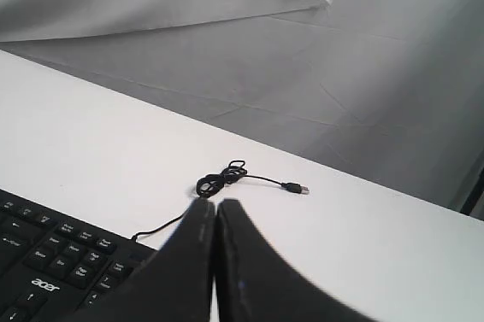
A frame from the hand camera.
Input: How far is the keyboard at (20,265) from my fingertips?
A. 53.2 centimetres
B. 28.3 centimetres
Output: B
